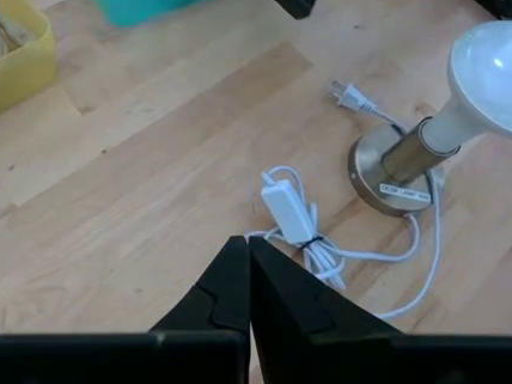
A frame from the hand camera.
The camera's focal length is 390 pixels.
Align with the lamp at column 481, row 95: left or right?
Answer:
Right!
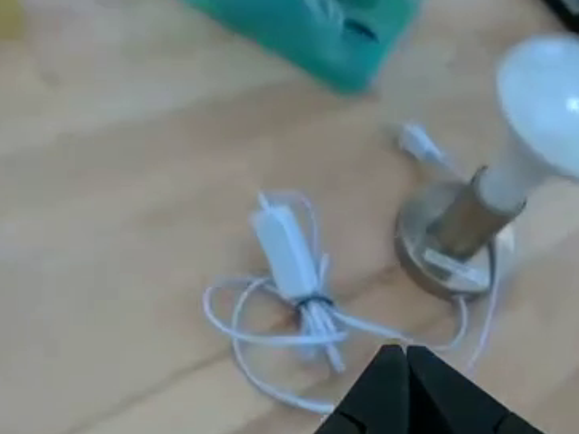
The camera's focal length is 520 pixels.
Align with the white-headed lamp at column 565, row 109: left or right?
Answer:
Right!
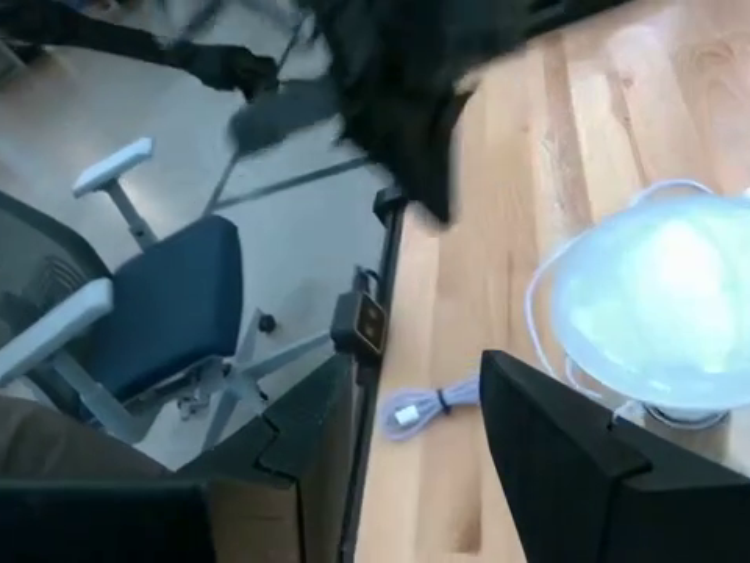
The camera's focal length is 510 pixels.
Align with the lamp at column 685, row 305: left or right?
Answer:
Right!
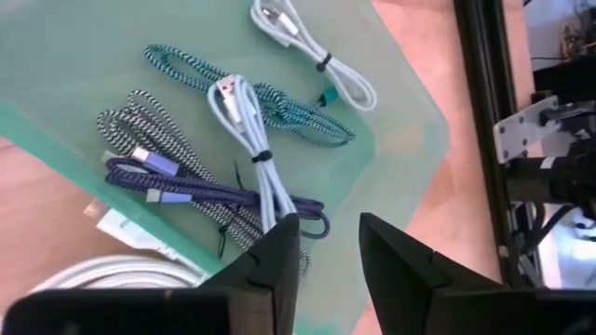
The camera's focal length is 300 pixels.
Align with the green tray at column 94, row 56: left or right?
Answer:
Left!
